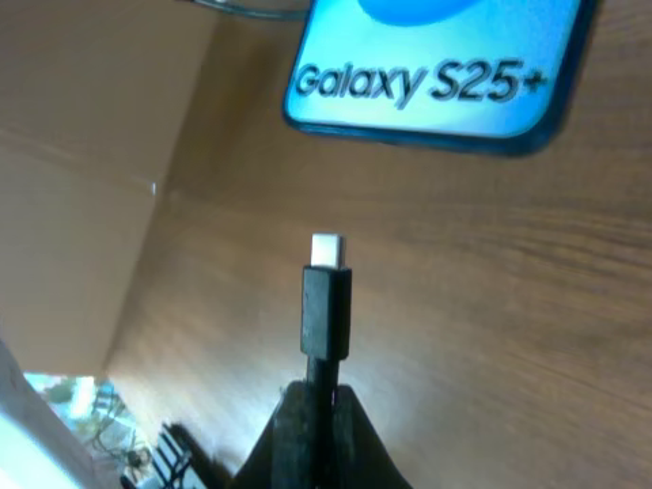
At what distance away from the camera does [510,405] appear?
0.976 feet

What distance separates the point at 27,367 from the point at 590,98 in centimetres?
94.4

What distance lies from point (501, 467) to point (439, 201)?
0.686 feet

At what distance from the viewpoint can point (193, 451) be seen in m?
0.568

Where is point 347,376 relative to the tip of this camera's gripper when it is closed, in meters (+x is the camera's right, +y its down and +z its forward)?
(0.019, 0.089, 0.316)

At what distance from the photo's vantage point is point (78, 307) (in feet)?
2.743

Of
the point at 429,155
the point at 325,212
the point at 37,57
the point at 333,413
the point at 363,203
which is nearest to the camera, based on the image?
the point at 333,413

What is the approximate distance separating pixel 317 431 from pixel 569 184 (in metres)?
0.295

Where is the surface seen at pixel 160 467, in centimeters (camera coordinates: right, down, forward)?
(-21.1, 28.6, 56.2)

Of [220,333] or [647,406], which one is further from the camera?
[220,333]

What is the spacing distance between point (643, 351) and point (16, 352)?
923mm

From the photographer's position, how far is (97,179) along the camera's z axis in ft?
2.678

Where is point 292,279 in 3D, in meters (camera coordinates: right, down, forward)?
(-0.038, 0.040, 0.510)

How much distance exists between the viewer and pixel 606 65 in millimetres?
308

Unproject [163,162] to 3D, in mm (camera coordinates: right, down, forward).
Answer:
(-326, -165, 885)

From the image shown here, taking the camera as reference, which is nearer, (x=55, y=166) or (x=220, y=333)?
(x=220, y=333)

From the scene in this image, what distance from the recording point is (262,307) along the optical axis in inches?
21.12

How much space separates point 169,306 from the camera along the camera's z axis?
0.733 metres

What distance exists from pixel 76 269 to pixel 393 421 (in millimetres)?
704

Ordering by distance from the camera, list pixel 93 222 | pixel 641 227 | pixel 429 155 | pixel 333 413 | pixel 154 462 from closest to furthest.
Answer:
pixel 333 413 < pixel 641 227 < pixel 429 155 < pixel 154 462 < pixel 93 222

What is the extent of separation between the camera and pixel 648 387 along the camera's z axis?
0.805 ft

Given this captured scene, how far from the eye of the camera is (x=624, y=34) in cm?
30.5

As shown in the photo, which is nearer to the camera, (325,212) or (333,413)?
(333,413)

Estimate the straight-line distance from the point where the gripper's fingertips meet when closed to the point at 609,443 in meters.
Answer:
0.240

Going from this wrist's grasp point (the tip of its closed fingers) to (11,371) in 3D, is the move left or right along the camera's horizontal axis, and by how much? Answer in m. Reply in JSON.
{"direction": "left", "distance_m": 0.205}

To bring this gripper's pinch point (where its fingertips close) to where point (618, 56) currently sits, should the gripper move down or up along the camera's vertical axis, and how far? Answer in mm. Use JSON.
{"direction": "up", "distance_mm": 166}

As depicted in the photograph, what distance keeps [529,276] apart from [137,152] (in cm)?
76.9
